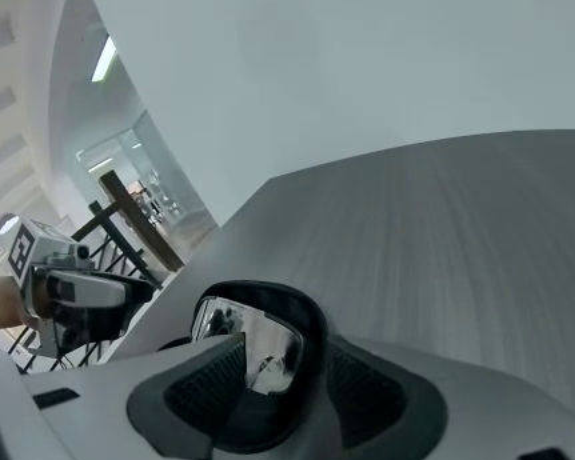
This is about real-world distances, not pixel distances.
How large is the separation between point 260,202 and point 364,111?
0.31 m

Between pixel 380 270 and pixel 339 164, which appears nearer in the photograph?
pixel 380 270

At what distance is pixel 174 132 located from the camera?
0.60 meters

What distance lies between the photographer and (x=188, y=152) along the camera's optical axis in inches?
25.08

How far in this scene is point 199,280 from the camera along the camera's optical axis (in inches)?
11.16

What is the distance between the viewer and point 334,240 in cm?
24.2

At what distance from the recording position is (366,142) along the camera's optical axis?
17.23 inches

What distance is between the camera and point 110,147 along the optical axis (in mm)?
2649

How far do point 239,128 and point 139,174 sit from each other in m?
3.74

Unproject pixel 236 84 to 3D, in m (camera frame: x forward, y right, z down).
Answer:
(0.444, -0.128, -0.374)

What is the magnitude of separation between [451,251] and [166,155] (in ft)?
12.68

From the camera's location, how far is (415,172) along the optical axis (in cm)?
29.7

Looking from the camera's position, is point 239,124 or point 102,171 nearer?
point 239,124

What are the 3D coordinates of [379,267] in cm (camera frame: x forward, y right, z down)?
(18.3, 8.9, 3.6)

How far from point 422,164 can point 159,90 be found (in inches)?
30.21

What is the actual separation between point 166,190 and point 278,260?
4.18m

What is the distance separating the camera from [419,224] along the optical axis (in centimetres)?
20.7

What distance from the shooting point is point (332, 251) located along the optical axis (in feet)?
0.75

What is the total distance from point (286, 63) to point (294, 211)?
348 mm

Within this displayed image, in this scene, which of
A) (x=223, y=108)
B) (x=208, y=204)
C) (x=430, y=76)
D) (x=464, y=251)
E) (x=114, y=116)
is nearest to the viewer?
(x=464, y=251)

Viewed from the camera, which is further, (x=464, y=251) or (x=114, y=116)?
(x=114, y=116)

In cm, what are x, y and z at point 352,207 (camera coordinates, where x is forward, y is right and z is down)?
(28.7, 9.6, -3.3)

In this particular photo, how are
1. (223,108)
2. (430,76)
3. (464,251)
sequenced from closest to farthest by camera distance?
1. (464,251)
2. (430,76)
3. (223,108)
